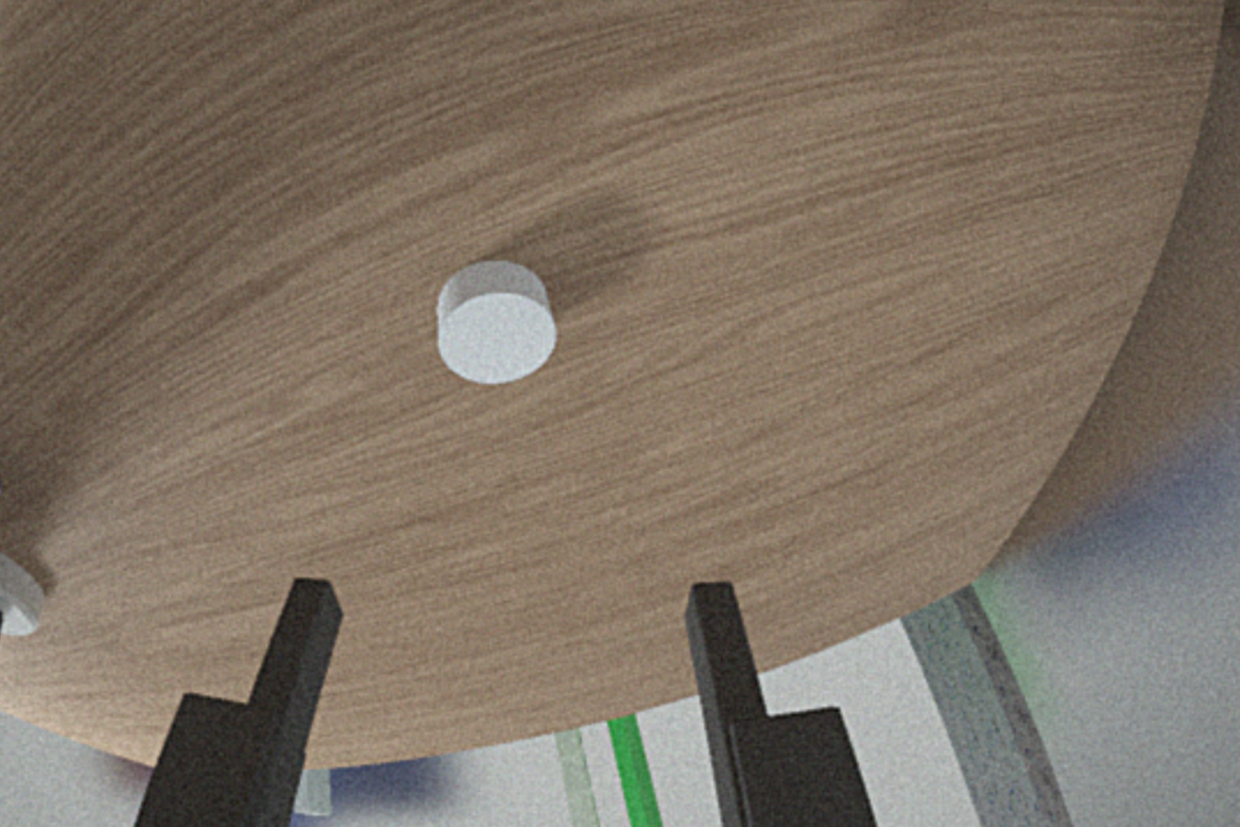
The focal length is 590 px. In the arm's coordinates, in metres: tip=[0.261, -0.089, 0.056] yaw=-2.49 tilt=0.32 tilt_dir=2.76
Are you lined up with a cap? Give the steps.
Cap: at (495, 322)
Where the gripper would land: (479, 371)
Offset right in the image ≈ 0.006 m
Offset up in the image ≈ 0.016 m
Image right, in the arm's axes = (cos(yaw), sin(yaw)) = (cos(-2.49), sin(-2.49)) = (-0.795, -0.606)
Image up, in the arm's axes = (-sin(yaw), cos(yaw)) = (0.606, -0.795)
Move = offset right · image right + offset up · image up = 0.006 · (-0.795, -0.606) + 0.016 · (0.606, -0.795) = (0.005, -0.016) m
Target = tip + move = (0.261, -0.089) + (0.005, -0.016) = (0.266, -0.105) m
Distance to move = √(0.005² + (-0.016)²) = 0.017 m
Lined up (within 0.02 m)? 0.017 < 0.02, so yes
